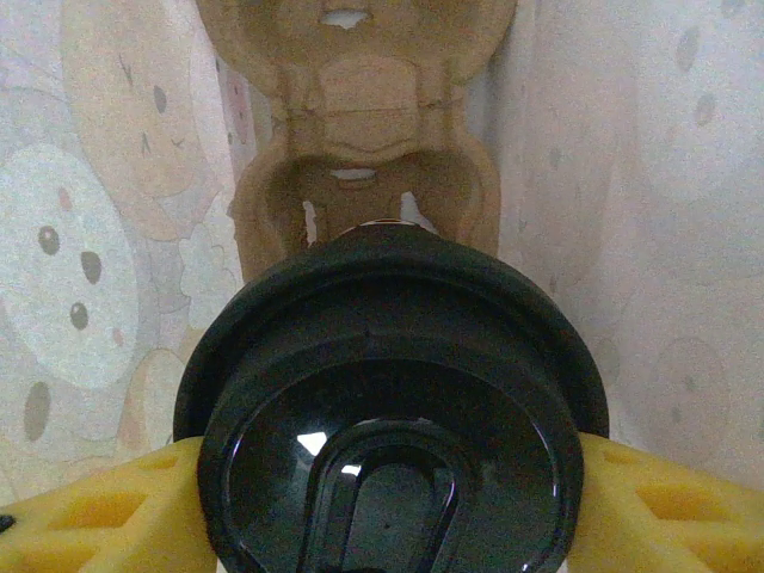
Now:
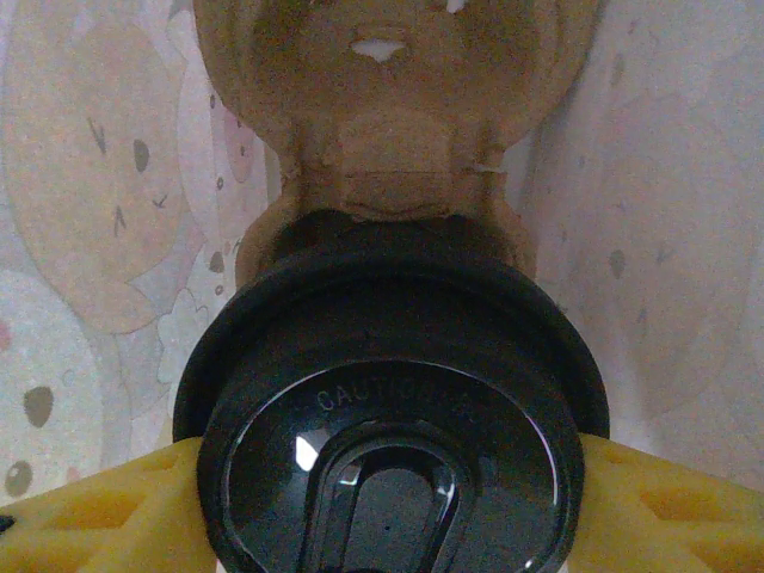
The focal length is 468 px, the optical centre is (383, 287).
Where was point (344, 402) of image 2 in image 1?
moved
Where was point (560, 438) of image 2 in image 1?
on the gripper
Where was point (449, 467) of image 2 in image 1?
moved
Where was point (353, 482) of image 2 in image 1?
moved
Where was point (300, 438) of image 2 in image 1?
moved
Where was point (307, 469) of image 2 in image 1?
moved
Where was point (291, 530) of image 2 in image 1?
moved
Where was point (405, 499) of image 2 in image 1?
moved
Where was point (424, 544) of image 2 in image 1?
moved
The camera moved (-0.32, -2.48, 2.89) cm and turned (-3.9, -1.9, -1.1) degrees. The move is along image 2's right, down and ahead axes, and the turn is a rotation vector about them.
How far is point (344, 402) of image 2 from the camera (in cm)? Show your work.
Match in image 1: it moved, so can't triangulate
Depth by eye ≈ 7.1 cm
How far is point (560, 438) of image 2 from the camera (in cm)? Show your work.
Match in image 1: it moves with the camera, so can't triangulate
Depth by eye ≈ 7.2 cm
